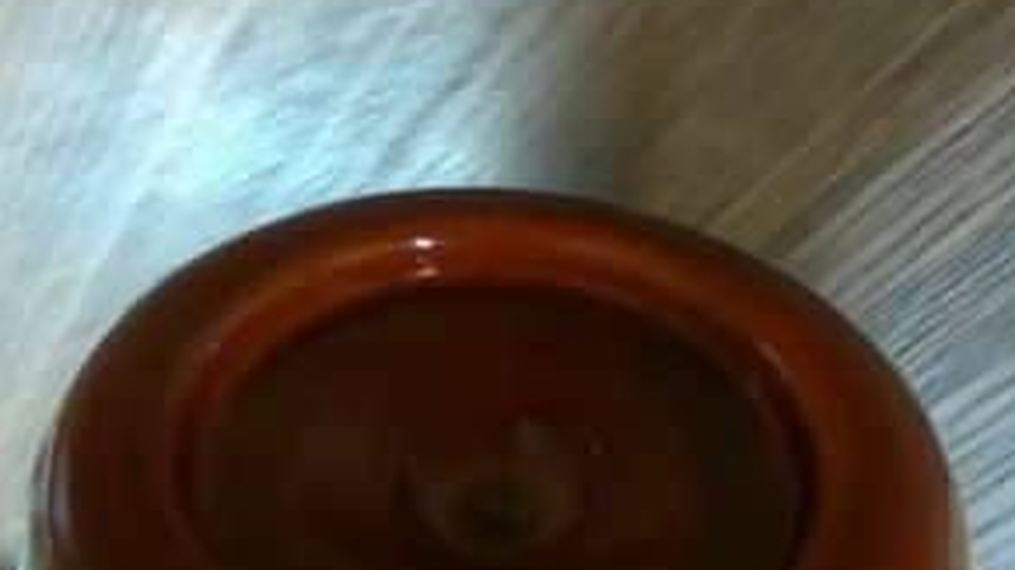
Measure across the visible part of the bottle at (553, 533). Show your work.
True size ≈ 5.9 cm
Opposite edges: (29, 533), (964, 533)
Size in the image = 964 - 29 = 935 px
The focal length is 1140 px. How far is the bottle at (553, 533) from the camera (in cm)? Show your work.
Depth = focal length · true size / size in the image = 1140 · 5.9 / 935 = 7.2 cm
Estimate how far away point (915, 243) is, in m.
0.120
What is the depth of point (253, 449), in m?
0.079
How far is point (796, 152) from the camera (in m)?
0.120
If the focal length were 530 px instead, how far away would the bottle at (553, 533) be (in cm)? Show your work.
Depth = focal length · true size / size in the image = 530 · 5.9 / 935 = 3.3 cm
